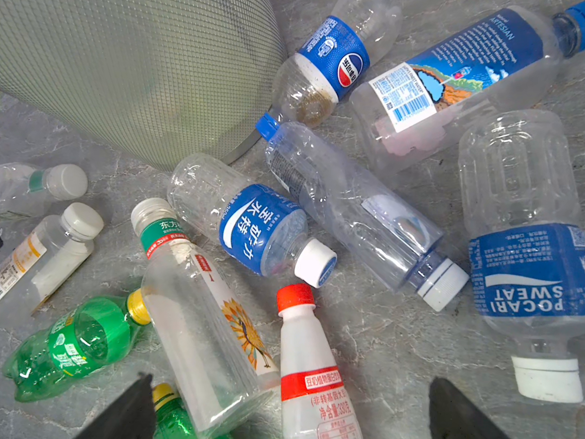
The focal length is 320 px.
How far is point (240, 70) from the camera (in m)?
0.272
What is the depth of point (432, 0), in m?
0.316
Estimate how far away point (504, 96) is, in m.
0.217
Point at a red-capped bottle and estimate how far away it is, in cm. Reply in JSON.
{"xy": [315, 399], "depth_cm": 21.3}
